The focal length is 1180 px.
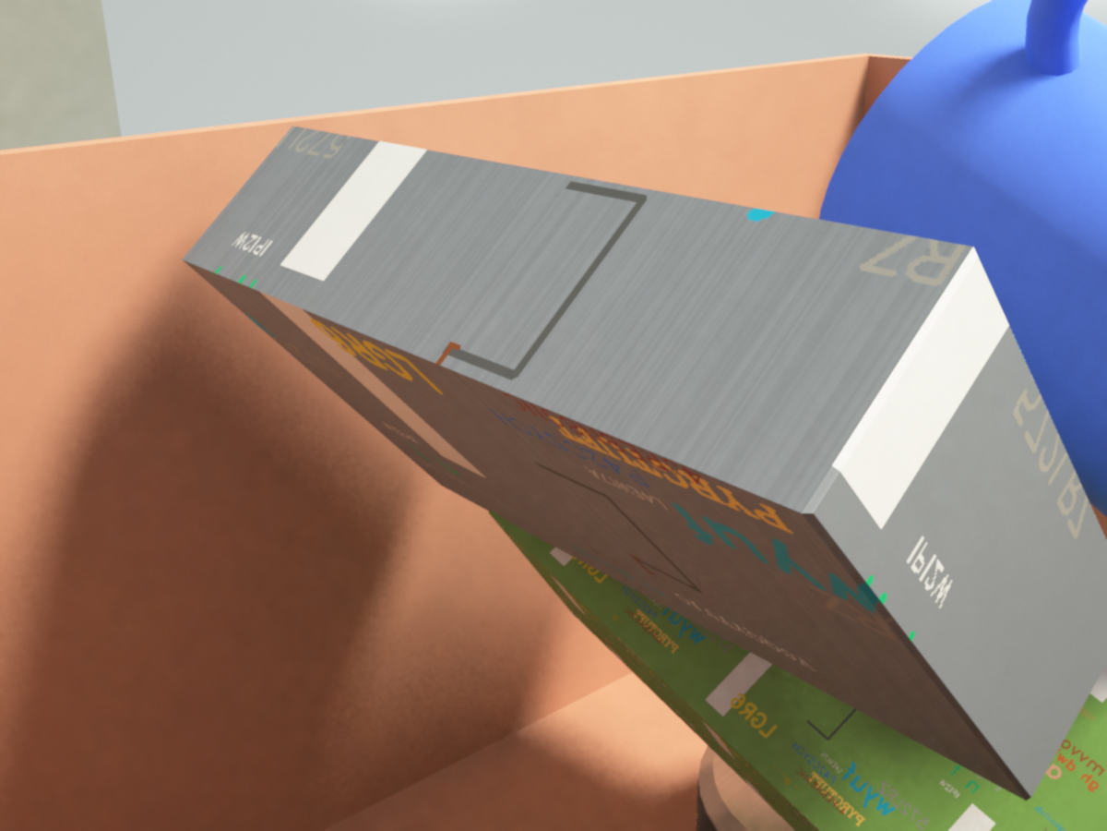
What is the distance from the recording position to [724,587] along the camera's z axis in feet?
0.660

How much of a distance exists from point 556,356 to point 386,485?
0.605ft

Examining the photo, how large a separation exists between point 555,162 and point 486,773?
0.201m

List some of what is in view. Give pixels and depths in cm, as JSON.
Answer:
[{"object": "box", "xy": [708, 417], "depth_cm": 15.1}]

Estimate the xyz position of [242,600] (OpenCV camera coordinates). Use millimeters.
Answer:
(-86, 51, 328)

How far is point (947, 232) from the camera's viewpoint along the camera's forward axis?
238 millimetres

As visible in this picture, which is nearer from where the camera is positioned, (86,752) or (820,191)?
(86,752)

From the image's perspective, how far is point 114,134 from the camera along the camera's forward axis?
5.175m

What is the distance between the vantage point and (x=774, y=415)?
0.476 ft

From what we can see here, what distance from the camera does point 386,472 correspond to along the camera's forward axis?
13.68 inches

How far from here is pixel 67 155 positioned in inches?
10.42

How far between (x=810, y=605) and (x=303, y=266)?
0.386 feet

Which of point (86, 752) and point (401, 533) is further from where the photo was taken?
point (401, 533)

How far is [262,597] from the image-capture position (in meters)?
0.332

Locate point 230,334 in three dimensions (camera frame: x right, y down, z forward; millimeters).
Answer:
(-83, -21, 303)

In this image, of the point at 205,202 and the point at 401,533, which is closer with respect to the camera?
the point at 205,202

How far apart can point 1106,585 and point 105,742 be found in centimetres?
24.8

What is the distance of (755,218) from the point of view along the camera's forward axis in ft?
0.549
